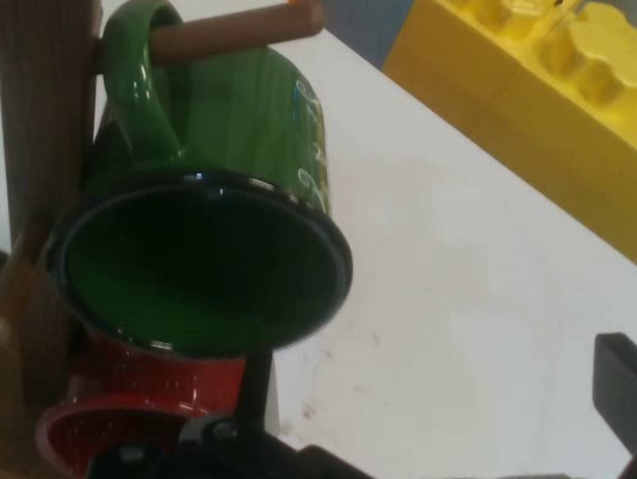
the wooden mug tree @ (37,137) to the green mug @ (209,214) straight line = 7.3 cm
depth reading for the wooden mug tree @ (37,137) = 21.1 cm
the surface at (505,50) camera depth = 85.8 cm
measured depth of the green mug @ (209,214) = 26.7 cm
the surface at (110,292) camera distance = 23.8 cm
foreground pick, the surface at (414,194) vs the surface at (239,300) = The surface at (239,300)
